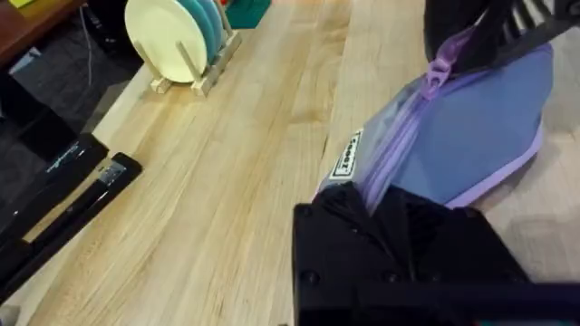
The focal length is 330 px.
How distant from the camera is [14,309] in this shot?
0.297 metres

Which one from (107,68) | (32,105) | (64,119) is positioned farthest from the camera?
(107,68)

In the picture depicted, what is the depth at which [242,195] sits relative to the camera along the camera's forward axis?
32.0 cm

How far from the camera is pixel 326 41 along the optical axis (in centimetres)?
44.7

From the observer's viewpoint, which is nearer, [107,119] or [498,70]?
[498,70]

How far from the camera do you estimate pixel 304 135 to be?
349 millimetres

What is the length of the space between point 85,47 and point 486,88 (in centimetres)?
301.9

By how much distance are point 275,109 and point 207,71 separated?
0.390 ft

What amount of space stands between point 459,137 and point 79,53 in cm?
298.3

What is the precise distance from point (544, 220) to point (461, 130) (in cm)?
10.5

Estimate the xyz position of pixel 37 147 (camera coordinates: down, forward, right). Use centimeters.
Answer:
(-6.9, 118.3, -89.7)

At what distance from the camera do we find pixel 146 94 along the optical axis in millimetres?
466

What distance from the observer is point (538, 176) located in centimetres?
26.5

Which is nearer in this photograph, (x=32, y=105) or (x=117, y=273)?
(x=117, y=273)

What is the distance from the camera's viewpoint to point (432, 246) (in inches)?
5.50

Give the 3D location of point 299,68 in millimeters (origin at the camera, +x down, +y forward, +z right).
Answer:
(-126, 424, 15)

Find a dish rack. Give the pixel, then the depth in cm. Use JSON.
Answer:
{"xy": [200, 87], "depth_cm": 42.1}

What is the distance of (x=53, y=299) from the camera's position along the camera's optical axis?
0.967 feet
